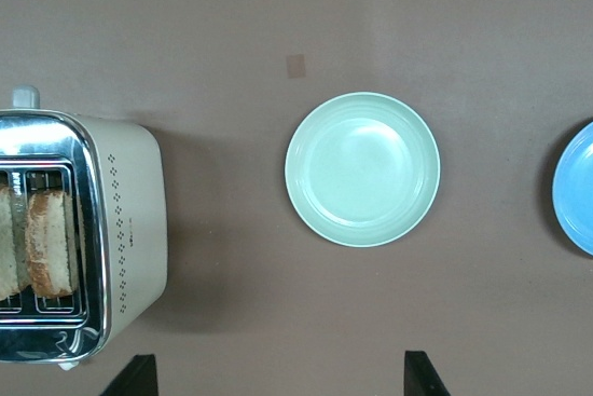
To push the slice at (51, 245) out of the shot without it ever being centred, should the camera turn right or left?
right
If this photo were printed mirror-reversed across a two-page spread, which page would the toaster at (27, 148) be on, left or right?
right
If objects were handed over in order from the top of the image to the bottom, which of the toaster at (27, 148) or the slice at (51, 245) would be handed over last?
the slice
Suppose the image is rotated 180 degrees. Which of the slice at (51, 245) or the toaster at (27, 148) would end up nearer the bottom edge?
the toaster
